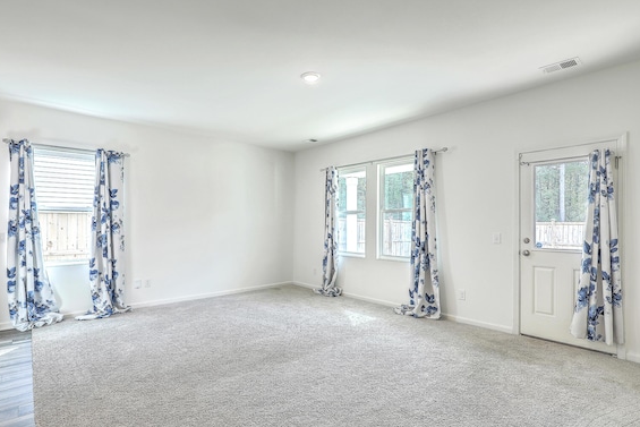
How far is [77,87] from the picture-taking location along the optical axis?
145 inches

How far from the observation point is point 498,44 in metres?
2.91

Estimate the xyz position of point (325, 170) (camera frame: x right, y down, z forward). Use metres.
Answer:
(0.09, -0.75, 6.24)

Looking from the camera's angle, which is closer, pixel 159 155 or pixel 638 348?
pixel 638 348

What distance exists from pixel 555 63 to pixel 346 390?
3.31m

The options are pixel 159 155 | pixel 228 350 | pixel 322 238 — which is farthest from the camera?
pixel 322 238

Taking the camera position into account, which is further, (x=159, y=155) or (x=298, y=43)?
(x=159, y=155)

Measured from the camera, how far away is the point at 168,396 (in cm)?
244

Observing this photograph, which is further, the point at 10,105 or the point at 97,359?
the point at 10,105

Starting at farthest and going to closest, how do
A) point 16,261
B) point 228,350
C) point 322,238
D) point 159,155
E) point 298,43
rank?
1. point 322,238
2. point 159,155
3. point 16,261
4. point 228,350
5. point 298,43

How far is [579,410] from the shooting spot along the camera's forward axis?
92.0 inches

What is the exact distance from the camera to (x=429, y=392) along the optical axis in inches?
101

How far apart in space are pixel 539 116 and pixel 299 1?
2.88 meters

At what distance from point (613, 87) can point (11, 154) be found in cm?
632

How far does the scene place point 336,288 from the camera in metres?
5.96

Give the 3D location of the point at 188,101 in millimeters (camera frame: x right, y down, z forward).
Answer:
(-1528, -1297, 4115)

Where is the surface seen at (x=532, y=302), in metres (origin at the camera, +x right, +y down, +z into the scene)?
(2.26, 0.96, 3.83)

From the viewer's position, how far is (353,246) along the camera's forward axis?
6012 millimetres

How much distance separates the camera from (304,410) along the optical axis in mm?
2287

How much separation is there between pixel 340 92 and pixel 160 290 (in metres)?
3.82

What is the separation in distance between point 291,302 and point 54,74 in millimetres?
3950

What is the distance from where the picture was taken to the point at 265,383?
268 cm

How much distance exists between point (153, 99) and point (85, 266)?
2420 millimetres
